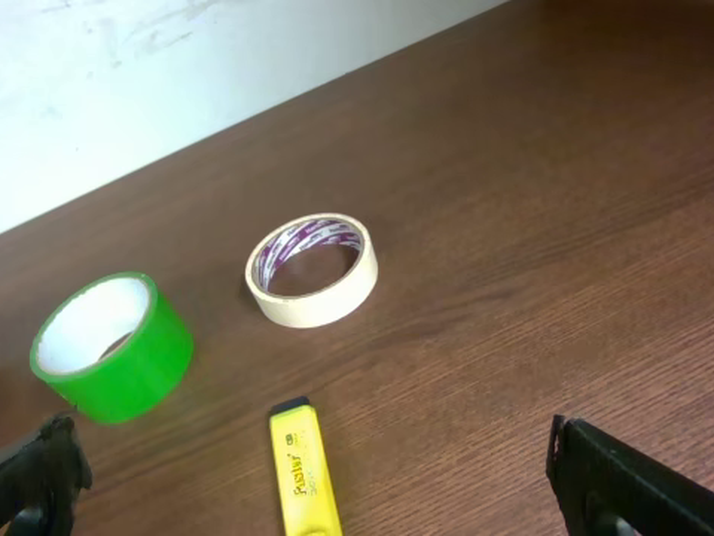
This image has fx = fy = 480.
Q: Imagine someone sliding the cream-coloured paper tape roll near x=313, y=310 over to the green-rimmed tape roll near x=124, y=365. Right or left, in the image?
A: Left
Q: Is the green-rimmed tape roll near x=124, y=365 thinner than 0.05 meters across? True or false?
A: False
